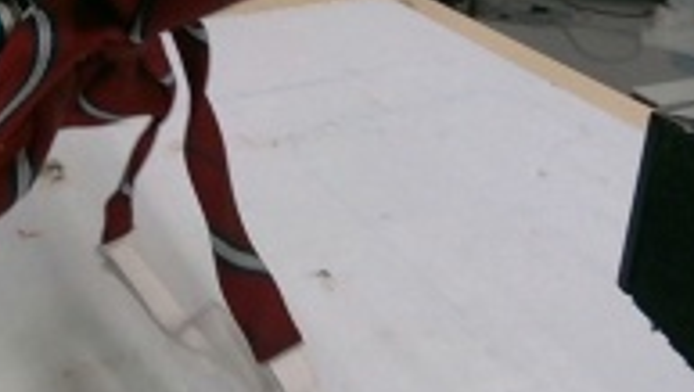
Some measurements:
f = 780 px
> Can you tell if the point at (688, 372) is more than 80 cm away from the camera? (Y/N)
N
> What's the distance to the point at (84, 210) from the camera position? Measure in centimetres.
36.8 cm
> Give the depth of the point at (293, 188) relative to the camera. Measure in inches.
16.0 in
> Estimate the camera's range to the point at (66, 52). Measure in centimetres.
15.3 cm
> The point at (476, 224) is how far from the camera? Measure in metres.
0.401 m
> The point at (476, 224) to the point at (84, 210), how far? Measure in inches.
7.5 in
